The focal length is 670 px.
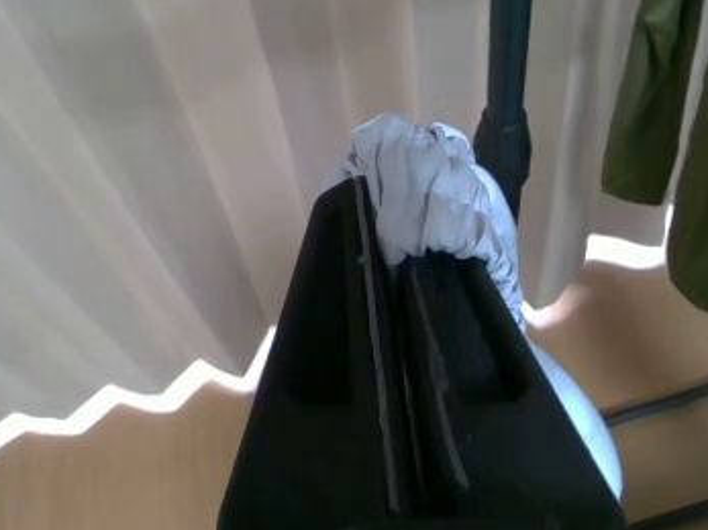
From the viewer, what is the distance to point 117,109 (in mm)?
648

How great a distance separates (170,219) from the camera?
0.788 meters

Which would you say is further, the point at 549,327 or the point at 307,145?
the point at 549,327

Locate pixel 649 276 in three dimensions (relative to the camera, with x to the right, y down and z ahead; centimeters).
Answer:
(52.6, 2.0, 119.1)

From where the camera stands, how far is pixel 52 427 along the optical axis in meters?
1.138

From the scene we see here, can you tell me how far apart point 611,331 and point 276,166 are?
2.250 feet

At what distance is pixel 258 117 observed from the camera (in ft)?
2.309

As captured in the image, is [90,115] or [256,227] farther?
[256,227]

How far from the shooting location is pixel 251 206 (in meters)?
0.810

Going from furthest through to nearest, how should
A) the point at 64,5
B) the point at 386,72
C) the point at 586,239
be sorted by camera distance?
the point at 586,239
the point at 386,72
the point at 64,5

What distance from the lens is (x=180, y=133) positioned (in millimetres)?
695

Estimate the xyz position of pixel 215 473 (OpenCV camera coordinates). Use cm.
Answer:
(-23.0, 34.7, 109.8)

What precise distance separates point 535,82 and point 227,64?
0.346 metres

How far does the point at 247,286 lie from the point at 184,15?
17.04 inches

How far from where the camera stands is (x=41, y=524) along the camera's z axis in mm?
1085

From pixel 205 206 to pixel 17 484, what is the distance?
69.8 cm

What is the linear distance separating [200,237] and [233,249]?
5.3 cm

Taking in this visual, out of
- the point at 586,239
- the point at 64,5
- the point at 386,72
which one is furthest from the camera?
the point at 586,239

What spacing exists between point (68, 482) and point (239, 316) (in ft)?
1.491

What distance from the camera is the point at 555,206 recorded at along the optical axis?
3.027 feet

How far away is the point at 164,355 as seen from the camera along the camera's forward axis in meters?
1.019

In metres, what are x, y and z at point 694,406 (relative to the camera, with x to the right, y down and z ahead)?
(0.528, 0.220, 1.045)

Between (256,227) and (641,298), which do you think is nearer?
(256,227)
